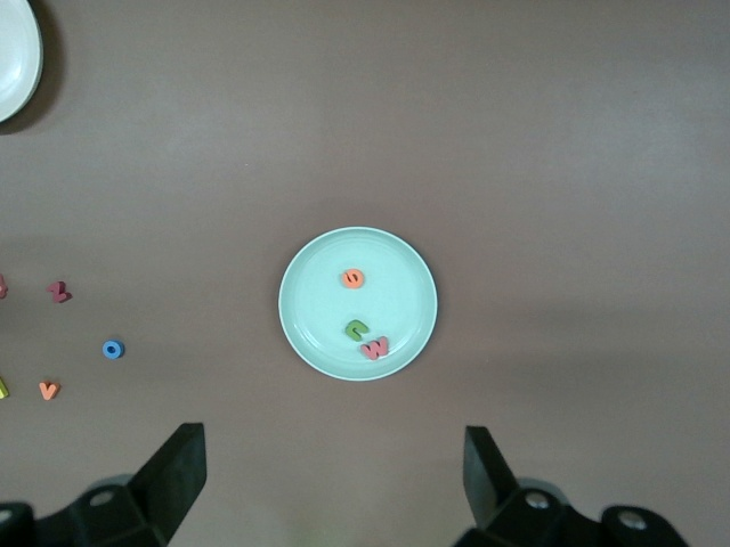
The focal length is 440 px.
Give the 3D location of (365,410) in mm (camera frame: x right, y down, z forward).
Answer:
(-3, 186, 604)

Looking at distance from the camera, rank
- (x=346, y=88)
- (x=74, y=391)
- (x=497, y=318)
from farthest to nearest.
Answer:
(x=74, y=391), (x=497, y=318), (x=346, y=88)

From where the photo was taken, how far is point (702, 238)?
54.9cm

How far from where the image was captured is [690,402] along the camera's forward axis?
585mm

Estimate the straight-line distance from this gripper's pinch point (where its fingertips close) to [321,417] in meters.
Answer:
0.468

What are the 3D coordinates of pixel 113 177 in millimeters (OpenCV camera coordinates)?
(-326, -126, 562)

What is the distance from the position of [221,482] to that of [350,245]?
1.288ft

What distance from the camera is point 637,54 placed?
51.6cm

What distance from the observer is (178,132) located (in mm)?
549

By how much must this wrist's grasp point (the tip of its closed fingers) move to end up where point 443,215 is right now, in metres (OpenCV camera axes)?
(0.105, -0.134, 0.391)

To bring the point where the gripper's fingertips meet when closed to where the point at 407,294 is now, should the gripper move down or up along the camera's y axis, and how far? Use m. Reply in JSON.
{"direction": "up", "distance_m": 0.035}

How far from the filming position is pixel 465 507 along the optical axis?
62.3cm

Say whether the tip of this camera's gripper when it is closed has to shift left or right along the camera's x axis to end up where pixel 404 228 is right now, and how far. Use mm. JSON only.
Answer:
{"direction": "right", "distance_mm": 57}

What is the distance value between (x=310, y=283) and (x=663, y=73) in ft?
1.620

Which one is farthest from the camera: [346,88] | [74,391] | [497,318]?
[74,391]

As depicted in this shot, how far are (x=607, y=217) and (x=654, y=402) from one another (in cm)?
26.2

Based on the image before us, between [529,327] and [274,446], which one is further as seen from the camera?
[274,446]

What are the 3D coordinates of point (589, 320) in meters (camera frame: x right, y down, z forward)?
(0.288, 0.059, 0.572)

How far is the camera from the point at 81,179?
563 millimetres

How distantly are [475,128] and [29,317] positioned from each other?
2.106ft

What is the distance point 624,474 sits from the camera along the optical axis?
606 millimetres

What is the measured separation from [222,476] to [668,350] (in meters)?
0.635

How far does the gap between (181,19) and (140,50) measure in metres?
0.063

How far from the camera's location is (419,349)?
0.563 meters

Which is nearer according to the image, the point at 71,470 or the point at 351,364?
the point at 351,364

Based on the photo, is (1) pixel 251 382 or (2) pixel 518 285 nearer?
(2) pixel 518 285

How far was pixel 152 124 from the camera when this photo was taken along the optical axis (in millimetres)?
549
